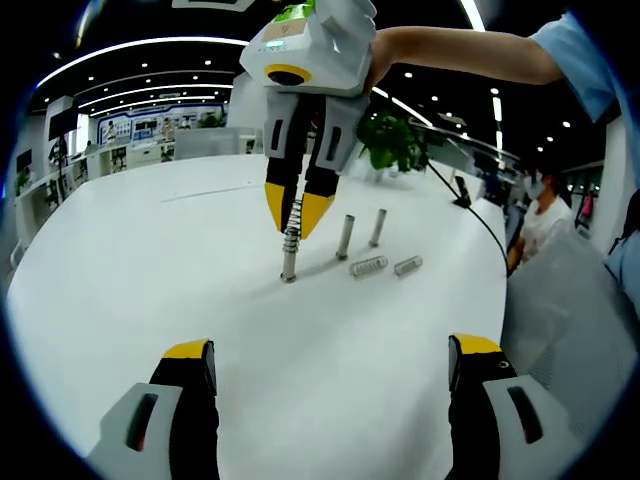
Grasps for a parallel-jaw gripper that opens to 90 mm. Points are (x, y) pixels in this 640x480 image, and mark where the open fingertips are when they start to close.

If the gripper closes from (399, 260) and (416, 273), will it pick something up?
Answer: Yes

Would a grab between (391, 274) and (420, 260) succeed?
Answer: Yes

